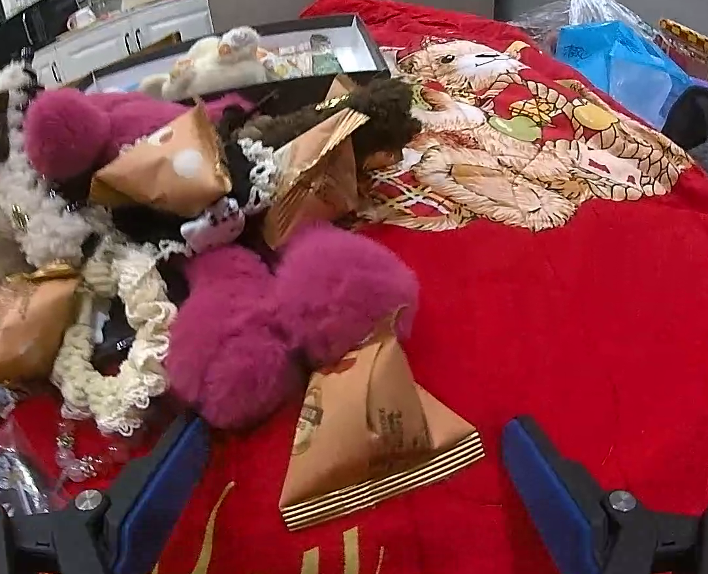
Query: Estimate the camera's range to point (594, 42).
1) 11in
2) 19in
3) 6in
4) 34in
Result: 1)
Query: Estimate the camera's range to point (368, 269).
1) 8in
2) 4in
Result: 2)
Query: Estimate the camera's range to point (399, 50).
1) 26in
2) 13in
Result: 2)
